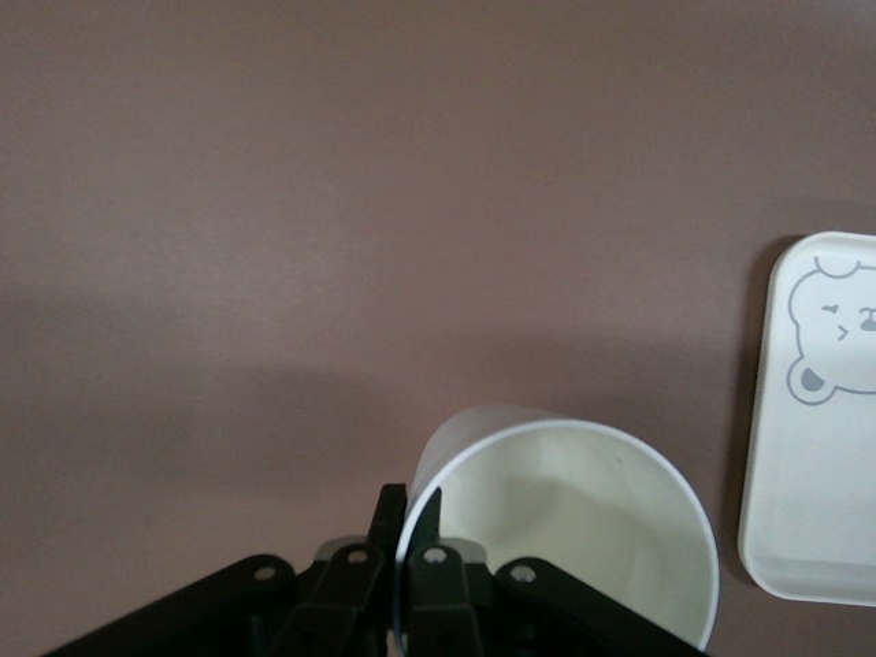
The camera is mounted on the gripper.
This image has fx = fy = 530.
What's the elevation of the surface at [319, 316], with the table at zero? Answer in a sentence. It's 0 mm up.
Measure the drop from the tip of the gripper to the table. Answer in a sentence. I'd estimate 156 mm.
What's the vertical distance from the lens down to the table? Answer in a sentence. It's 318 mm up.
